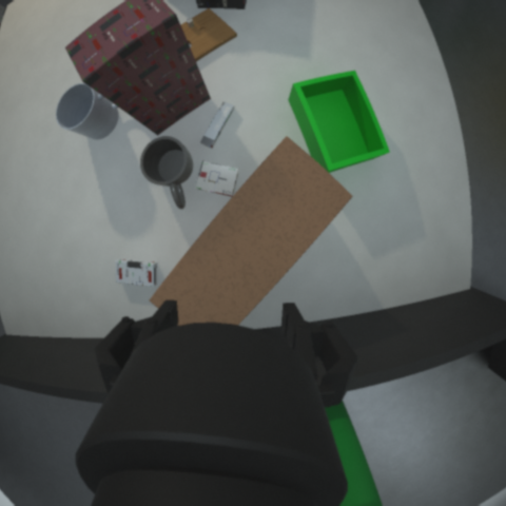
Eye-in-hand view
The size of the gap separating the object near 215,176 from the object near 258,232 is 15 mm.
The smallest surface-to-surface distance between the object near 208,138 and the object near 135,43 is 24 mm.
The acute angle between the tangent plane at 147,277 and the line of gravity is 90 degrees.
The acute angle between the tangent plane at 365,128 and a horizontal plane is 89 degrees.
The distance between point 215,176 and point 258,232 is 182 mm.
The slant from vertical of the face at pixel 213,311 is 90 degrees.
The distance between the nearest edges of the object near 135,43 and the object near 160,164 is 28 mm.
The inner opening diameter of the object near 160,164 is 64 mm.
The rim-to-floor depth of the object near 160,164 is 58 mm.
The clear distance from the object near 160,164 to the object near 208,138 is 23 mm.
